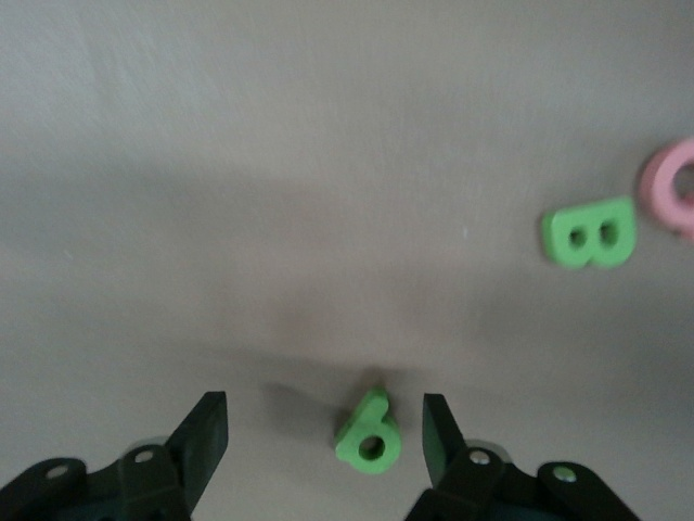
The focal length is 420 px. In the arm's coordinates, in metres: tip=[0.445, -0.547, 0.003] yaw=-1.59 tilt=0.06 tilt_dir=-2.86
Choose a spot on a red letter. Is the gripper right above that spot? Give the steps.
Red letter: at (672, 201)
Going straight down, the gripper lands at: (325, 411)
Error right in the picture: about 0.131 m
Error up in the picture: about 0.085 m
Picture right, in the arm's axes = (cos(yaw), sin(yaw)) = (cos(-1.59), sin(-1.59)) = (-0.019, -1.000)
Picture up, in the arm's axes = (-sin(yaw), cos(yaw)) = (1.000, -0.019)
Move = error right * picture right + error up * picture up = 0.131 * (-0.019, -1.000) + 0.085 * (1.000, -0.019) = (0.083, -0.133) m
New position = tip + move = (0.445, -0.547) + (0.083, -0.133) = (0.528, -0.680) m
Distance to move = sqrt(0.083^2 + (-0.133)^2) = 0.157 m
Lined up (within 0.02 m)? 0.157 >= 0.02, so no
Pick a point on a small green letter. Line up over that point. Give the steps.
Small green letter: at (369, 434)
Going straight down, the gripper lands at: (325, 411)
Error right in the picture: about 0.018 m
Error up in the picture: about -0.004 m
Picture right, in the arm's axes = (cos(yaw), sin(yaw)) = (cos(-1.59), sin(-1.59)) = (-0.019, -1.000)
Picture up, in the arm's axes = (-sin(yaw), cos(yaw)) = (1.000, -0.019)
Move = error right * picture right + error up * picture up = 0.018 * (-0.019, -1.000) + (-0.004) * (1.000, -0.019) = (-0.004, -0.018) m
New position = tip + move = (0.445, -0.547) + (-0.004, -0.018) = (0.441, -0.565) m
Distance to move = sqrt((-0.004)^2 + (-0.018)^2) = 0.018 m
Lined up before the move (within 0.02 m)? 0.018 < 0.02, so yes
